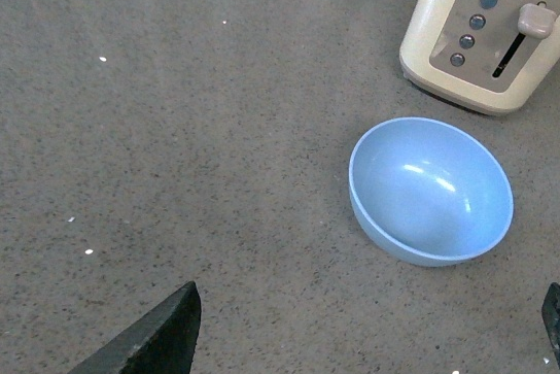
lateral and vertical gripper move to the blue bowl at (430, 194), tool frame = Right by 8.4 centimetres / down by 10.4 centimetres
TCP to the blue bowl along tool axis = 25.4 centimetres
